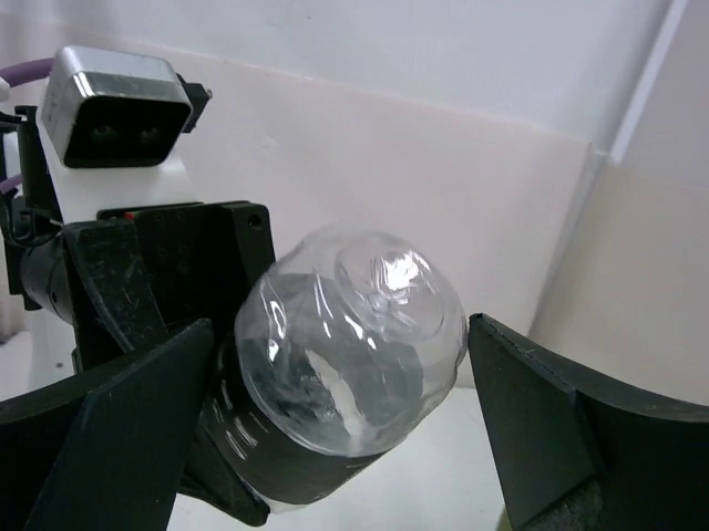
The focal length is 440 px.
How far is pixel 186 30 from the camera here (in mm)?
665

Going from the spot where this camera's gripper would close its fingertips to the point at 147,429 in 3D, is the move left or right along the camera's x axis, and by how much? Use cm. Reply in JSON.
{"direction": "left", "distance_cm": 4.4}

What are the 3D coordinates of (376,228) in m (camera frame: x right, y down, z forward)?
(0.036, -0.075, 0.818)

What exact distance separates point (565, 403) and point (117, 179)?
0.615 ft

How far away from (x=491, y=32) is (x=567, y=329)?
1.886 feet

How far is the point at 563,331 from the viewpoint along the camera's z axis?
889 millimetres

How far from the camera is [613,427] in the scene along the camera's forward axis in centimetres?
6.5

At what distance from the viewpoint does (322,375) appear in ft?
0.353

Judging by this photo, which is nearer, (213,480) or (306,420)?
(306,420)

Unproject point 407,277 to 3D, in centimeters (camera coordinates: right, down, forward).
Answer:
(1.3, 0.2, 11.4)

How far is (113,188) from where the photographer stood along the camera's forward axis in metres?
0.184

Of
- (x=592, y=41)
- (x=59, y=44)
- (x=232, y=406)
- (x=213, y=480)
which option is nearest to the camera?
(x=232, y=406)

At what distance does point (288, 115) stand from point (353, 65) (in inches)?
5.28

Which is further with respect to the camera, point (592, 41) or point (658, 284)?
point (592, 41)

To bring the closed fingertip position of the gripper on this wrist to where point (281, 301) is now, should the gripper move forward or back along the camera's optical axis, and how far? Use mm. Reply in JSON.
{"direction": "back", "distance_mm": 33}

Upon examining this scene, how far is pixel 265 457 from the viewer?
125mm

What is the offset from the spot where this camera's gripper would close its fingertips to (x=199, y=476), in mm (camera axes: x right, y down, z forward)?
(-52, 57, 10)

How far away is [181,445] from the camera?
0.120 metres

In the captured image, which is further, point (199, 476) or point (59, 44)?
point (59, 44)

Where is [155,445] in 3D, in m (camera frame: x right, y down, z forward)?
(-0.049, 0.043, 0.105)

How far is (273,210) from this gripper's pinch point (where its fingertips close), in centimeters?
65.7

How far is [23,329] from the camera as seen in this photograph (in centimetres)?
81.0

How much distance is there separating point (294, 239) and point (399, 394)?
0.714 metres

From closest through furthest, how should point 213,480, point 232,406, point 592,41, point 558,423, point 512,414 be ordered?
1. point 558,423
2. point 512,414
3. point 232,406
4. point 213,480
5. point 592,41

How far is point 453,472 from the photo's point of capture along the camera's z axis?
27.92 inches

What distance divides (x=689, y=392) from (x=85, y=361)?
2.355ft

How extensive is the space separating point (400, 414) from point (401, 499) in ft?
2.027
